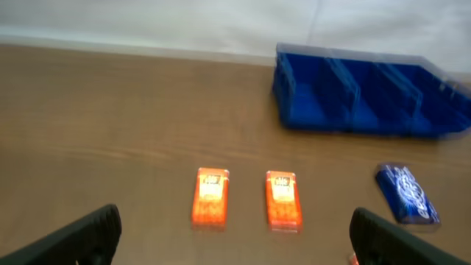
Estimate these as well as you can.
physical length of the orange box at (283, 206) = 7 centimeters
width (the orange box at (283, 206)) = 4 centimeters
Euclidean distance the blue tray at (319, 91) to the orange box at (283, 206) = 27 centimeters
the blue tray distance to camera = 46 centimeters
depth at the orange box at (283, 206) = 27 centimeters
